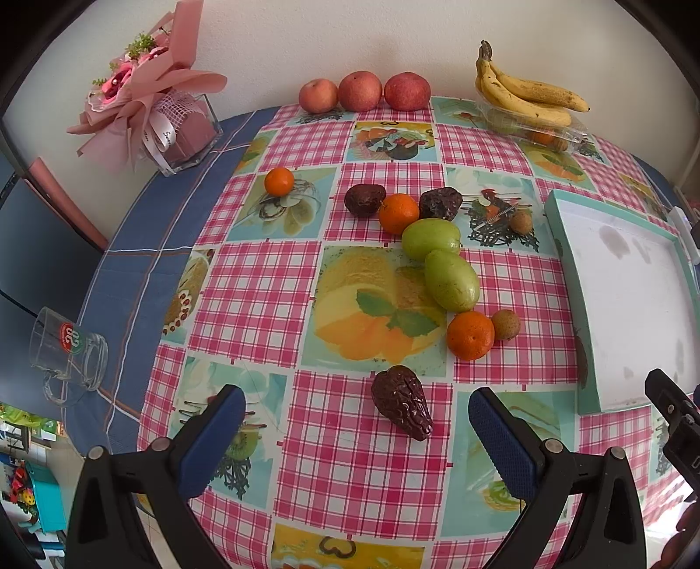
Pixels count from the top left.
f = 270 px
**In this picture, how far from the camera is the orange at 469,335? Use meters.**
0.174

**To pick up the dark wrinkled fruit at 401,407, how wide is it across? Use meters.**
0.030

**How far is it from the small brown fruit at 505,324 over to the dark wrinkled fruit at 401,407? Use meters.**
0.099

